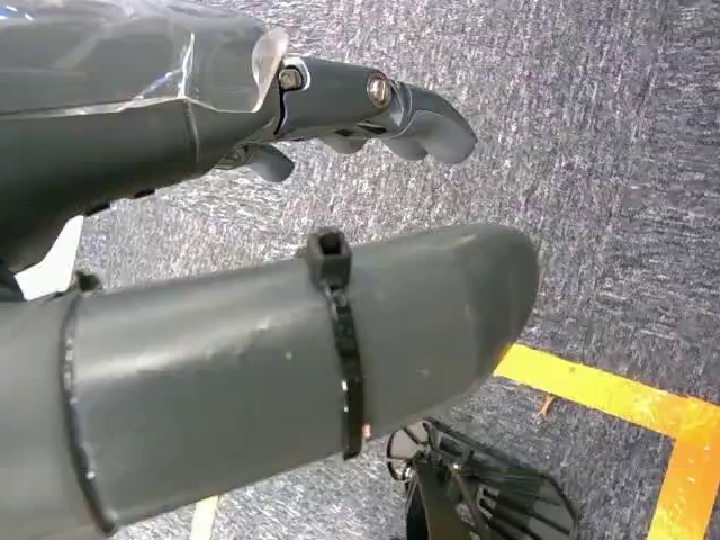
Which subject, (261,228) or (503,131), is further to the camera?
(261,228)

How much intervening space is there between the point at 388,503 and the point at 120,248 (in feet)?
2.62

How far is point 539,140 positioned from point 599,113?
0.237 ft

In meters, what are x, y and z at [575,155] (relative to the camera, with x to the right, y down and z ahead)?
(0.263, -0.140, 0.590)

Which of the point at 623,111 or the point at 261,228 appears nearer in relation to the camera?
the point at 623,111

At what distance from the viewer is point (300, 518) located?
78.9cm

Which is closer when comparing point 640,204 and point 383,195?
point 640,204

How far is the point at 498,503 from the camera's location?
0.60 meters

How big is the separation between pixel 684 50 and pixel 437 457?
56.3 cm

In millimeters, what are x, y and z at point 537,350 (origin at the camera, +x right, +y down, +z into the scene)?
(221, 100, 603)

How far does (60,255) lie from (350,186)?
826 mm

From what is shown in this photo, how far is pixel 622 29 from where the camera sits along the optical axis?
568 millimetres

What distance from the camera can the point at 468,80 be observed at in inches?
26.20

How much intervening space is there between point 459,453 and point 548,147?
0.41m

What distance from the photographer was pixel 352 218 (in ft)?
2.48

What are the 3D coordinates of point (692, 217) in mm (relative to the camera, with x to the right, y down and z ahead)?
(361, -57, 525)

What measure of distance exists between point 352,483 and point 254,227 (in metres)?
0.46

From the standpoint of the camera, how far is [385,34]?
738 mm

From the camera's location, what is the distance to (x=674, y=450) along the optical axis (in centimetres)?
52.3

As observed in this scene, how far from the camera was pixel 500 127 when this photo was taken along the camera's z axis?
2.100 feet

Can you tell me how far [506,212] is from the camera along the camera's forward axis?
0.63m
